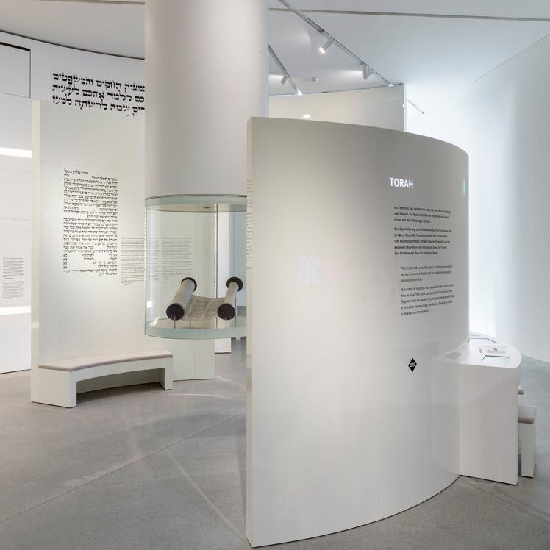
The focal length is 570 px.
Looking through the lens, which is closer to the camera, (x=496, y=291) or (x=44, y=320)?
(x=44, y=320)

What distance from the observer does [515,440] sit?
10.4 feet

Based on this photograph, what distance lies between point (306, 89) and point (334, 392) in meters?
7.28

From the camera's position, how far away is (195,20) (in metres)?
3.43

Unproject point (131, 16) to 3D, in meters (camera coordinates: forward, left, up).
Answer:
(6.34, 1.61, 2.89)

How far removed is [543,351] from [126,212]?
16.7 ft

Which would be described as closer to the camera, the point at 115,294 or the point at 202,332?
the point at 202,332

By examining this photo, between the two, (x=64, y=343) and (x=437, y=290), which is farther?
(x=64, y=343)

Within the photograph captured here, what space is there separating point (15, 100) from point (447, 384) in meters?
5.82

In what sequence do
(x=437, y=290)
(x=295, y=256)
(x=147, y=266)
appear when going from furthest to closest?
(x=147, y=266) → (x=437, y=290) → (x=295, y=256)

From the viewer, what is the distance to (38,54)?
6840mm

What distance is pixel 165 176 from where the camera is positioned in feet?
11.4

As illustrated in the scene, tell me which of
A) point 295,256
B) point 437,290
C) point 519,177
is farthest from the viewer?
point 519,177

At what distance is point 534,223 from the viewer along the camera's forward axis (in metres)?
7.05

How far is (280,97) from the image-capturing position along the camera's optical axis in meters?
9.22

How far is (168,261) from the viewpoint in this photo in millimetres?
3611

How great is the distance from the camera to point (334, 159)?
2586 mm

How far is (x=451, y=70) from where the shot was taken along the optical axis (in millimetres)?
8047

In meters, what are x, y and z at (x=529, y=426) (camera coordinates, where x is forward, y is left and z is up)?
(3.25, -1.46, -0.87)

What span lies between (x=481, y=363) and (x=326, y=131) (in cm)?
167

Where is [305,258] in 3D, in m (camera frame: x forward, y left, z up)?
(2.55, -0.14, 0.07)

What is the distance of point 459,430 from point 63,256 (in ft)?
12.3

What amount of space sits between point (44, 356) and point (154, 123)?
268 cm
